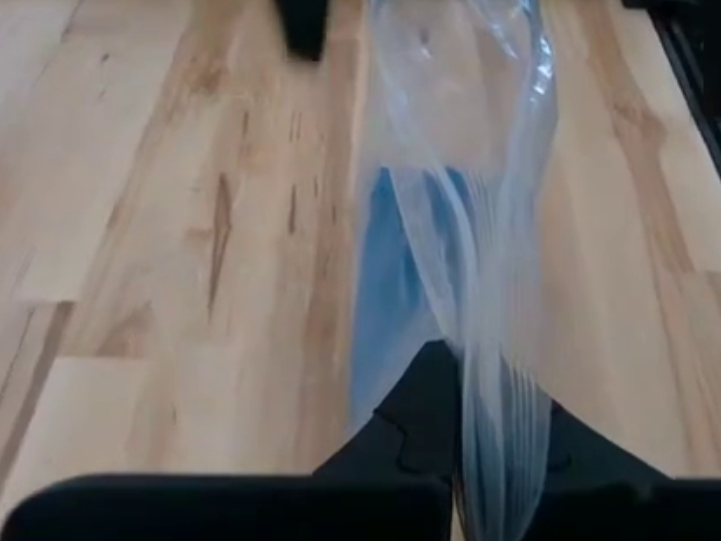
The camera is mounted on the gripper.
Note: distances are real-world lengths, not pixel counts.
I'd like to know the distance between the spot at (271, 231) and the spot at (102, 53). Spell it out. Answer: Twenty-two centimetres
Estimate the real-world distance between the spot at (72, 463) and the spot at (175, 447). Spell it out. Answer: Four centimetres
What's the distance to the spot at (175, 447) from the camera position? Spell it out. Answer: Twenty-five centimetres
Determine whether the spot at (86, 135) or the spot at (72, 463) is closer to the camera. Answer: The spot at (72, 463)
